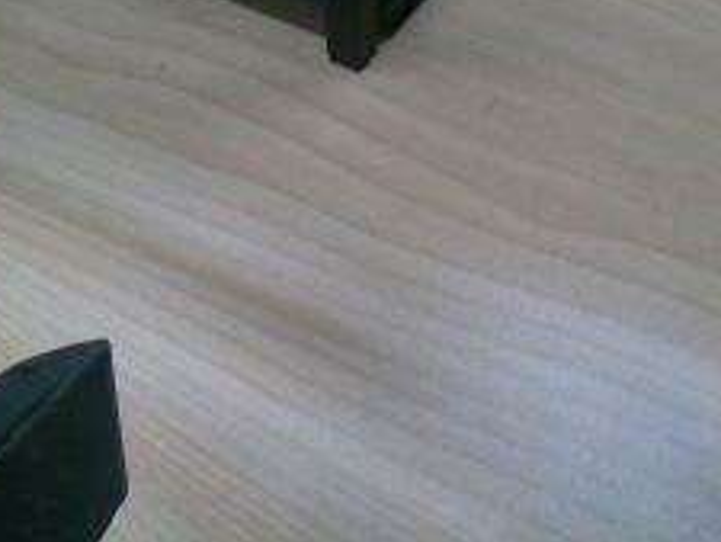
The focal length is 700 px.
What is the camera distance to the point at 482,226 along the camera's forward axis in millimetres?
160

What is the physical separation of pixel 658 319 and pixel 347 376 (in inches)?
2.63

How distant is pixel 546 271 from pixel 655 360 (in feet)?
0.10

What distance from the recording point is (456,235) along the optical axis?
0.521ft

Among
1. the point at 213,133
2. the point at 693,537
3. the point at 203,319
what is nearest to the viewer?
the point at 693,537

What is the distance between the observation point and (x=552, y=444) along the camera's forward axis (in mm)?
131

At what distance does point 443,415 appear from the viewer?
13.4 centimetres

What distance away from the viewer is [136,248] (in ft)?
0.52

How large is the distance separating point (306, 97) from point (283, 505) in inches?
4.19

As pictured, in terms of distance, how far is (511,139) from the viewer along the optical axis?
175mm

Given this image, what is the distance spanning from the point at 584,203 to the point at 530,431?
0.196 feet

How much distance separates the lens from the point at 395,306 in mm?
149

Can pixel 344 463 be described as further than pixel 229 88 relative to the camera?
No

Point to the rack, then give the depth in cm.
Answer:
(350,4), 17.4 cm

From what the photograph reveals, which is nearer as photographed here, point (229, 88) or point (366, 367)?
point (366, 367)

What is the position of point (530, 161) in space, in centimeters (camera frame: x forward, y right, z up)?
(17.1, 4.2, 2.6)

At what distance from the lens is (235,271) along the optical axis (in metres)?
0.15

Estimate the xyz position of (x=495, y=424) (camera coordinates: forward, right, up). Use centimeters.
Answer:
(13.3, 2.6, -3.0)
